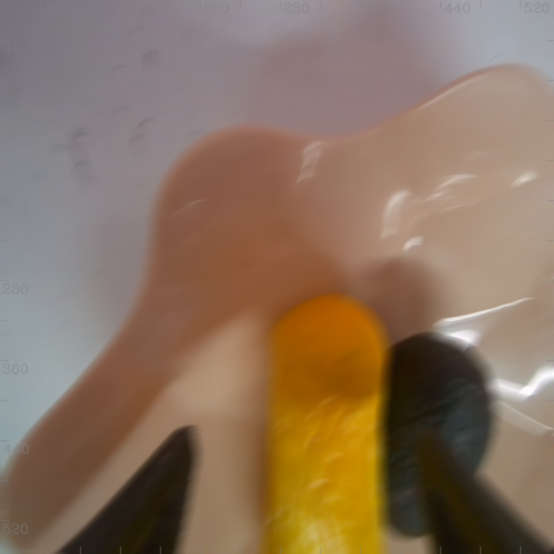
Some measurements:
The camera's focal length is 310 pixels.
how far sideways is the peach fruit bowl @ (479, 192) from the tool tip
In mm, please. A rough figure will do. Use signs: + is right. +74
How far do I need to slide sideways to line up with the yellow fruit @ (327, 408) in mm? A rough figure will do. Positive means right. +11
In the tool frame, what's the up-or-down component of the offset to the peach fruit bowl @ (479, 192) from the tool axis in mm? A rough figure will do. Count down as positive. -58
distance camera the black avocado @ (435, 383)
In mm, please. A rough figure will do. 121
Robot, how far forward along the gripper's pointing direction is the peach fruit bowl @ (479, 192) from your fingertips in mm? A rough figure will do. 65
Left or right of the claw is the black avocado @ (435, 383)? right
